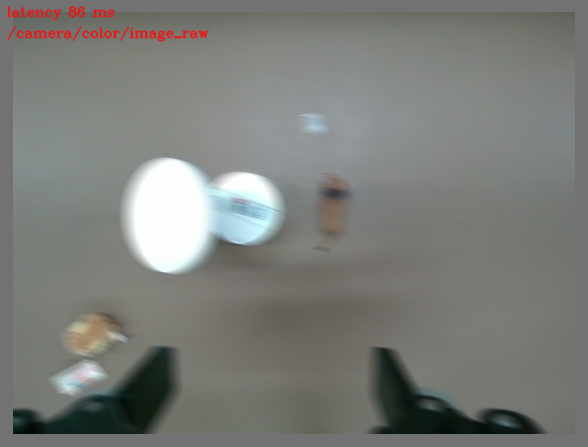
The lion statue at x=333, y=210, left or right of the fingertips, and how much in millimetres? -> right: 65 mm
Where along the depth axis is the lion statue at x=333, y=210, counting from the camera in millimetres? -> 521 mm
